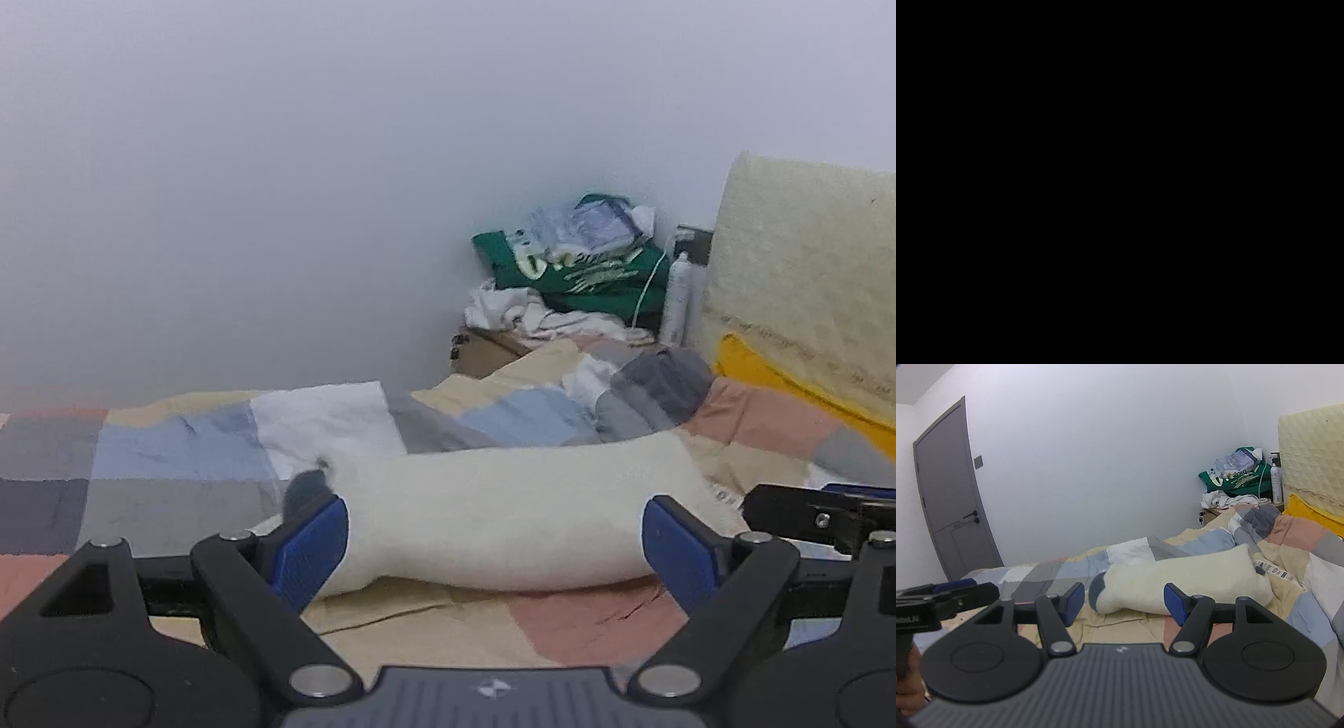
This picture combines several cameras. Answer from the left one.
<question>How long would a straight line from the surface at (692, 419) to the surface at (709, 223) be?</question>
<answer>29.9 inches</answer>
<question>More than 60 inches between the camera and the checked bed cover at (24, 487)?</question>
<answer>nope</answer>
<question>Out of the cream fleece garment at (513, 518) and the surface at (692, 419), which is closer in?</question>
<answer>the cream fleece garment at (513, 518)</answer>
